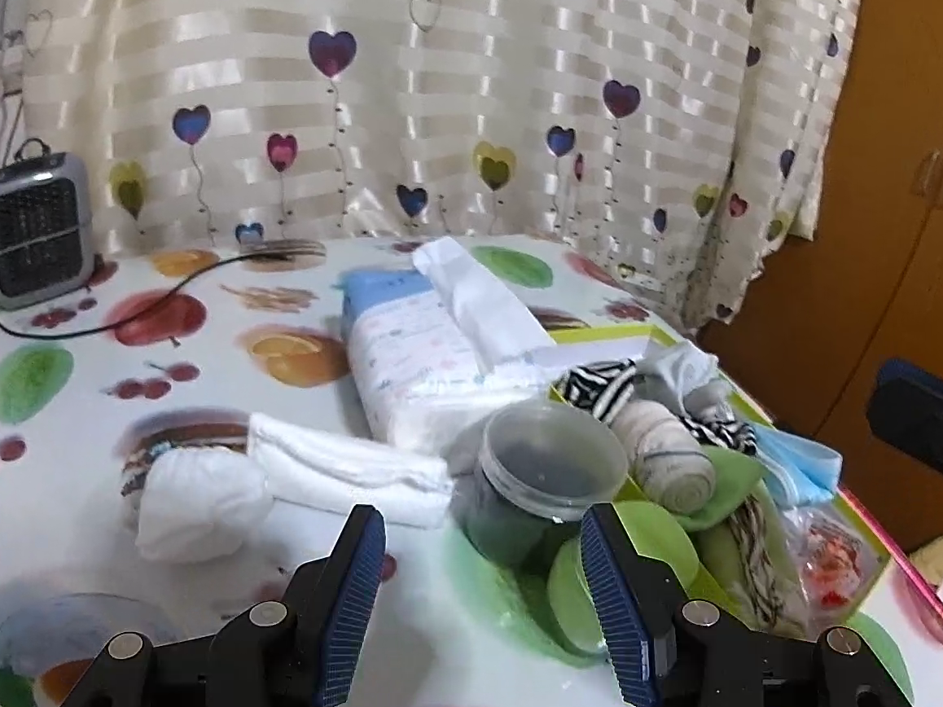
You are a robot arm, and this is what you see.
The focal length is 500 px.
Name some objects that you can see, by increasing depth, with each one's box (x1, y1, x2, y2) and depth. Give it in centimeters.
1. crumpled white cloth: [135, 447, 274, 564], 17.5 cm
2. green lid: [547, 500, 733, 653], 19.6 cm
3. clear plastic jar: [462, 399, 628, 573], 21.9 cm
4. folded white towel: [248, 413, 454, 527], 22.3 cm
5. rolled sock: [611, 400, 717, 515], 23.9 cm
6. diaper package: [343, 270, 549, 475], 24.0 cm
7. blue face mask: [752, 423, 842, 509], 28.0 cm
8. crumpled white cloth: [637, 341, 730, 416], 31.2 cm

